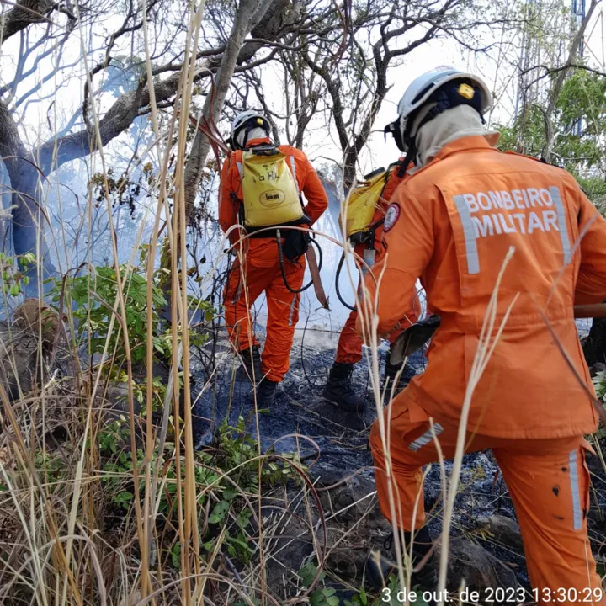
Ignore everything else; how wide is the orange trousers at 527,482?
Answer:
0.39 m.
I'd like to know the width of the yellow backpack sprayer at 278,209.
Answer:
0.32 m.
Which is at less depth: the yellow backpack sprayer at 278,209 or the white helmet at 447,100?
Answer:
The white helmet.
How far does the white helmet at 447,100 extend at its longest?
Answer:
0.33 m.
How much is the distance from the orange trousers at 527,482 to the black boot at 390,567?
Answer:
0.62 m.
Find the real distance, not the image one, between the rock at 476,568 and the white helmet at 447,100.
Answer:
1.50 m.
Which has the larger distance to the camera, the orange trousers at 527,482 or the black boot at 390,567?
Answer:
The black boot.
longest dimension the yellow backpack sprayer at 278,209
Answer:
0.89 m.
